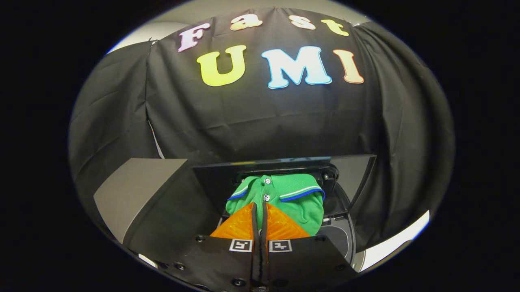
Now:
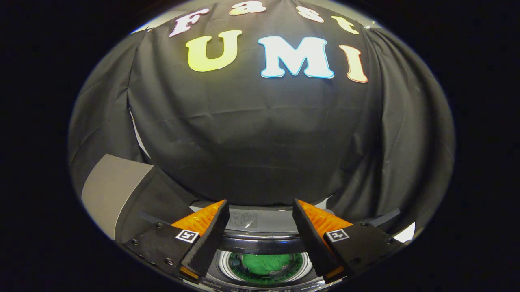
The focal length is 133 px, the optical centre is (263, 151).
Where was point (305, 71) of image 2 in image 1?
[306, 79]
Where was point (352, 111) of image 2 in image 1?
[354, 111]
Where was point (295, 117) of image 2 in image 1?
[302, 122]
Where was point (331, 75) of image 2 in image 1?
[329, 80]
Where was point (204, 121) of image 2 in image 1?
[222, 131]
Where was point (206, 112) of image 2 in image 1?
[223, 123]
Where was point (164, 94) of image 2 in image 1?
[182, 108]
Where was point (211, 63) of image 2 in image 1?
[223, 78]
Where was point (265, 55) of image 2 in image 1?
[269, 68]
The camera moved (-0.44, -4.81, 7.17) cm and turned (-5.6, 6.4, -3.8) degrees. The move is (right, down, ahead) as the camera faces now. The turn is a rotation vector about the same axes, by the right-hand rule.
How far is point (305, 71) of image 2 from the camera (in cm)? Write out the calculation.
In image 1: (306, 79)
Lens distortion: too large to triangulate
Depth by eye: about 50.4 cm
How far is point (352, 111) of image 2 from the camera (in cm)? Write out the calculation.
In image 1: (354, 111)
Lens distortion: too large to triangulate
Depth by eye: about 61.4 cm
